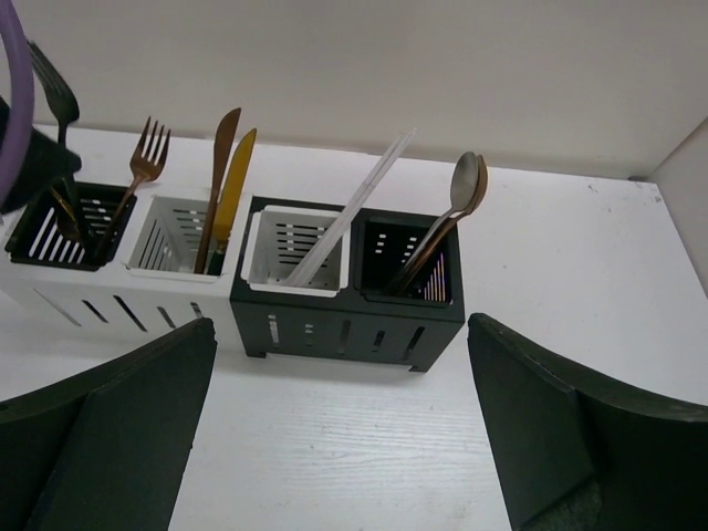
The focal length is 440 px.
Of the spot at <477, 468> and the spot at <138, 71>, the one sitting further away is the spot at <138, 71>.
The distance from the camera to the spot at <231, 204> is 15.0 inches.
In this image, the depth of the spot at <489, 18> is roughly 18.1 inches.
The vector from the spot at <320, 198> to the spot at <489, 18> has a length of 10.9 inches.
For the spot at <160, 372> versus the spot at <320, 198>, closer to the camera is the spot at <160, 372>.
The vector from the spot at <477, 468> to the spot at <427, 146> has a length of 16.4 inches.
